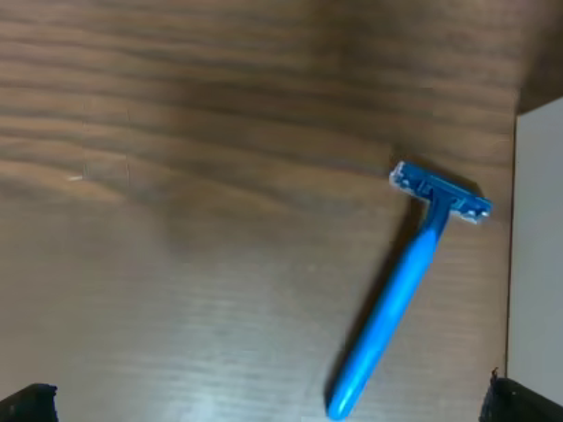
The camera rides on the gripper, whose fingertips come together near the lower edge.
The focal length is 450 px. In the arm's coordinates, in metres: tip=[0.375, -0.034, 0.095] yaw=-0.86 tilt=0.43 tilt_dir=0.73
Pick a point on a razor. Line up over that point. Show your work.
Razor: at (423, 184)
Going straight down, the gripper lands at: (261, 317)
Gap right in the image ≈ 0.068 m
Gap up in the image ≈ 0.059 m
Image right, in the arm's axes = (cos(yaw), sin(yaw)) = (cos(-0.86), sin(-0.86)) = (0.652, -0.758)
Image up, in the arm's axes = (-sin(yaw), cos(yaw)) = (0.758, 0.652)
Move = gap right · image right + gap up · image up = 0.068 · (0.652, -0.758) + 0.059 · (0.758, 0.652) = (0.089, -0.013) m
New position = tip + move = (0.375, -0.034) + (0.089, -0.013) = (0.464, -0.047) m
Distance to move = √(0.089² + (-0.013)²) = 0.090 m
Lined up already (within 0.02 m)? 0.090 ≥ 0.02, so no
